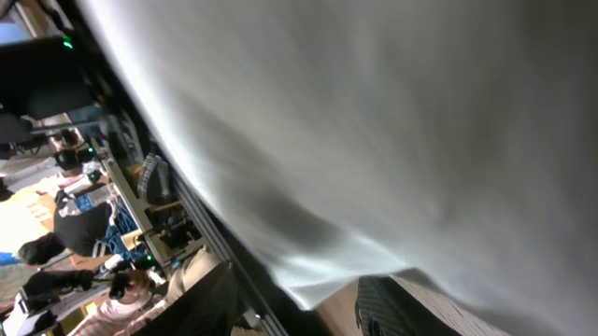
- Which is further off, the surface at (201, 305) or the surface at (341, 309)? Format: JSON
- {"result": "surface at (341, 309)"}
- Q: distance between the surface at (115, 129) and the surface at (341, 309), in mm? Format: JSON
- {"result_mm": 242}
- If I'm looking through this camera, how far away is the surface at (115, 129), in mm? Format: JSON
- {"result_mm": 269}
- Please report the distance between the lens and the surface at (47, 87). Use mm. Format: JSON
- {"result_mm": 242}
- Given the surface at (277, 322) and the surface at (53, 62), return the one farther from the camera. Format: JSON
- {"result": "surface at (53, 62)"}
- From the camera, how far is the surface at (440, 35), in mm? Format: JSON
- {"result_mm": 56}
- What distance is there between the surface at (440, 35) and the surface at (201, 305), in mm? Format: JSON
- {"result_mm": 73}
